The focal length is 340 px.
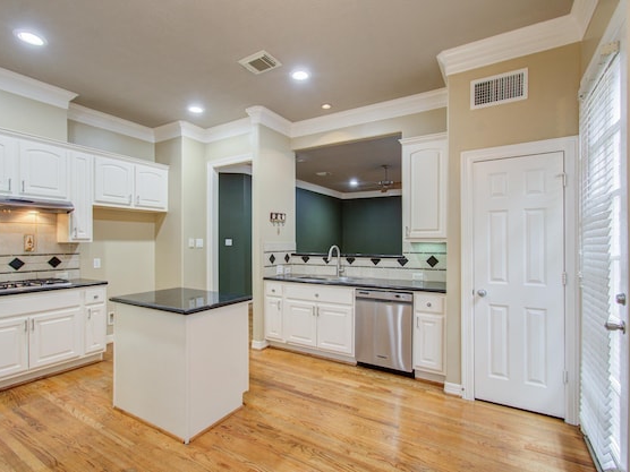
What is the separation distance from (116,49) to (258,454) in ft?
10.7

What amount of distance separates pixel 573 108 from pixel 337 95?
2.09 metres

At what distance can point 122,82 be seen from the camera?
3.33m

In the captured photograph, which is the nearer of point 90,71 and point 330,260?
point 90,71

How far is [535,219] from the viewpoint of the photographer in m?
2.71

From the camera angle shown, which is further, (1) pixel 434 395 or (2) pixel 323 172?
(2) pixel 323 172

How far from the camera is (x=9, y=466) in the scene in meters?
2.00

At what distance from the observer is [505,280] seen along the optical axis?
2808mm

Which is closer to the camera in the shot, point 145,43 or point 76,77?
point 145,43

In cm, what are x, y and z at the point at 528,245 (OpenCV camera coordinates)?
(165, 7, 274)

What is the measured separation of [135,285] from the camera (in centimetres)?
453

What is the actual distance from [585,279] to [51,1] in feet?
13.2

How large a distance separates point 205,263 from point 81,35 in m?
2.96

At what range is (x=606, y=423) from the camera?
1924mm

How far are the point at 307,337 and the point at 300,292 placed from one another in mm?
512

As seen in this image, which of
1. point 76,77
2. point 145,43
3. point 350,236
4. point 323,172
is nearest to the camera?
point 145,43

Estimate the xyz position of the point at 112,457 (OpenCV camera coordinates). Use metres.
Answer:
(-1.25, 1.38, 2.09)

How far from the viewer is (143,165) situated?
430cm

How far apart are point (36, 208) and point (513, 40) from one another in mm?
4556

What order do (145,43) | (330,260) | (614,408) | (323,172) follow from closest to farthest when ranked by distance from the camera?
1. (614,408)
2. (145,43)
3. (330,260)
4. (323,172)

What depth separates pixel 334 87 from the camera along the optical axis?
11.6 ft

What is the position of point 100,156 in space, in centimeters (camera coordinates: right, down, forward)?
(-243, -90, 381)

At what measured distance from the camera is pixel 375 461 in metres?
2.12
